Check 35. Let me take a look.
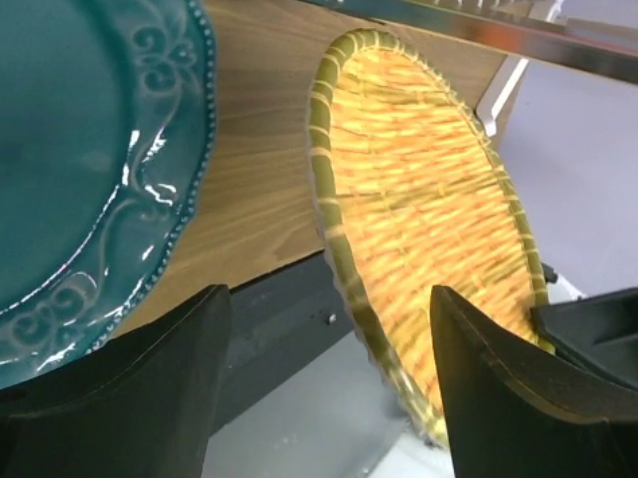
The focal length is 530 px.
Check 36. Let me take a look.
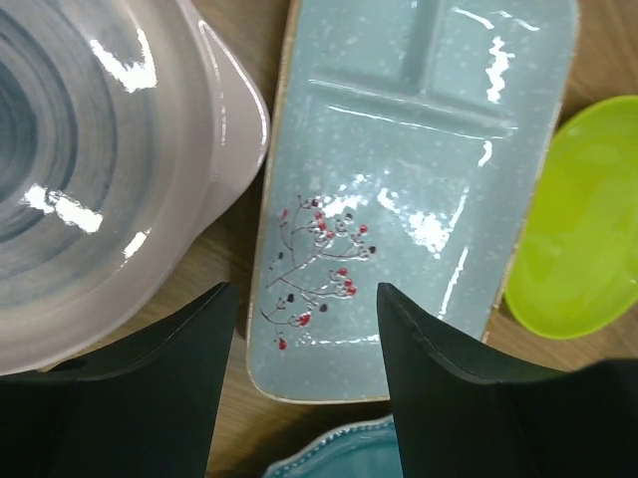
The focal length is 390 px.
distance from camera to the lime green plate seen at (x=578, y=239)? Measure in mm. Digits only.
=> 249
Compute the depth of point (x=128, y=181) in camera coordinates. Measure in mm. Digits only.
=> 144
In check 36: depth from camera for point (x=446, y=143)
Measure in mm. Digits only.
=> 189
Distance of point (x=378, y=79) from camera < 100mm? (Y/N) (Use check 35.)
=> N
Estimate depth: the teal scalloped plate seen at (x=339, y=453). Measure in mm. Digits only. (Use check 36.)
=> 222
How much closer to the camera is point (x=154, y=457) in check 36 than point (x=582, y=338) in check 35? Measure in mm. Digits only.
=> 170
